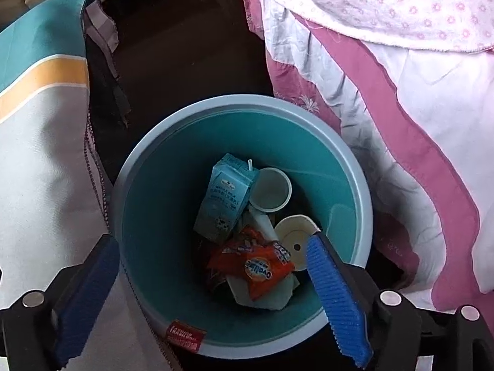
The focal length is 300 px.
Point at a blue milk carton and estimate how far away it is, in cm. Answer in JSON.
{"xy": [224, 201], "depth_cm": 36.1}
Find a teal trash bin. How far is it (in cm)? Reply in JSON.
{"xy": [162, 183], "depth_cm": 32.5}
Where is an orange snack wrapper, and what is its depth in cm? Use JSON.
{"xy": [263, 261], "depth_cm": 33.9}
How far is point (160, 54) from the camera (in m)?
0.99
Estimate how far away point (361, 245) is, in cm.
21.3
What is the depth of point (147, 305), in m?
0.23
